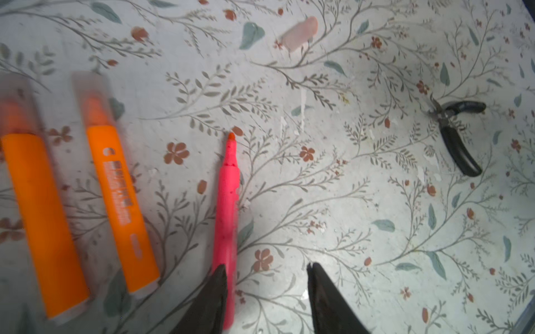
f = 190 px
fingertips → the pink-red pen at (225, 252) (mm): 36
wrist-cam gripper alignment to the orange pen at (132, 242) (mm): 77 to the left / 3 up
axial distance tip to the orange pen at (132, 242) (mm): 15
